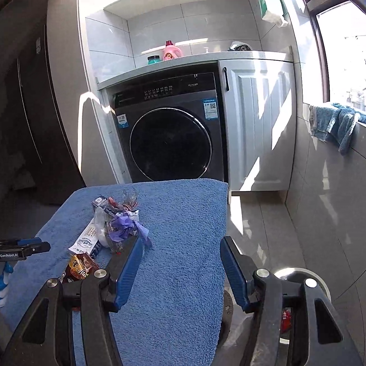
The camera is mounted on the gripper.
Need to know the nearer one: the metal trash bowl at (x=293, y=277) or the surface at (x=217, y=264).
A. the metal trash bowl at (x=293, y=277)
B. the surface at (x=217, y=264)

B

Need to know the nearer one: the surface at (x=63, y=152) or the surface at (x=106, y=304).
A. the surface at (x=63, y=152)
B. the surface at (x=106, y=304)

B

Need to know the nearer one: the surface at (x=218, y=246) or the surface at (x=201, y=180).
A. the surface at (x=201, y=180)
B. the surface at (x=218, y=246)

B

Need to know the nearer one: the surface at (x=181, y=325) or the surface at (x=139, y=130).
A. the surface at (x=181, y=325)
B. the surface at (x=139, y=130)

A

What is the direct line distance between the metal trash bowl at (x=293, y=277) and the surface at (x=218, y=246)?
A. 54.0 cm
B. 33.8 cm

B

